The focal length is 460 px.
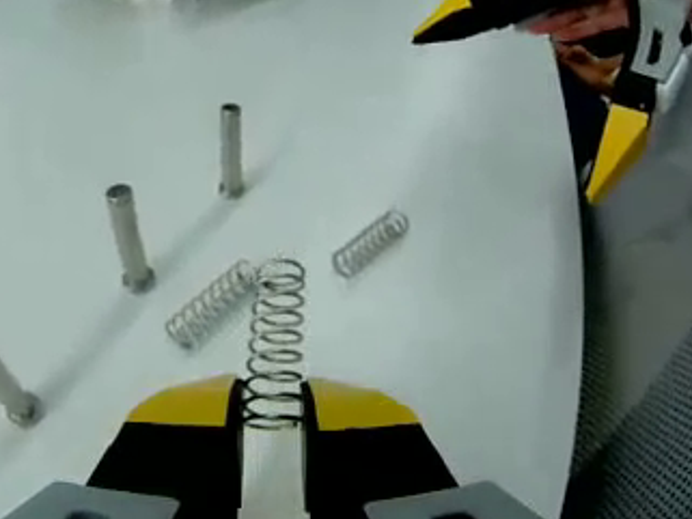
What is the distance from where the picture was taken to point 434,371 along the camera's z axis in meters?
0.21

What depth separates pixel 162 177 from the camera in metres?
0.28

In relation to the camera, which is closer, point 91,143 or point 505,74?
point 91,143

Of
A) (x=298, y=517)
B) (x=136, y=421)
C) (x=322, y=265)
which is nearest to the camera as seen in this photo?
(x=136, y=421)

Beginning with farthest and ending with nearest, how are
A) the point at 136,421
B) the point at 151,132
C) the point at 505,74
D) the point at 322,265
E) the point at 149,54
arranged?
the point at 505,74 > the point at 149,54 > the point at 151,132 > the point at 322,265 > the point at 136,421

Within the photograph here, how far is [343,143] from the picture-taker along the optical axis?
332mm

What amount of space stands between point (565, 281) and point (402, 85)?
0.837 feet

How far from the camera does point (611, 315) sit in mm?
247

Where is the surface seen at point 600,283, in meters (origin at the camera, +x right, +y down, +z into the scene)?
(0.168, 0.022, 0.268)

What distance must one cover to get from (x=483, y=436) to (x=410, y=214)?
147 mm

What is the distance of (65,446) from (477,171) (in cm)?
31.3

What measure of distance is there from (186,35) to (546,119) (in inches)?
16.20

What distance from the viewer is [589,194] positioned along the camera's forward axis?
0.616ft

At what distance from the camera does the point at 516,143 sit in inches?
14.69

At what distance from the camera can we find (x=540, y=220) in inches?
11.82

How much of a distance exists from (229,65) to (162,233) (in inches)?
9.49

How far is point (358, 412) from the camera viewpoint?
0.337 feet

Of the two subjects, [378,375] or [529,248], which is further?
[529,248]

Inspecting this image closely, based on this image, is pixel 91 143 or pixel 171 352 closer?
pixel 171 352

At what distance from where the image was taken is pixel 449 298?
0.796 ft

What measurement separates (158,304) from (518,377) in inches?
7.12

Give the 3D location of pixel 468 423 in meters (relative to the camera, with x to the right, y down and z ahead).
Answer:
(0.057, 0.074, 0.193)

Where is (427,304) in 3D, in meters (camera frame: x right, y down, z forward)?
(0.043, 0.024, 0.237)
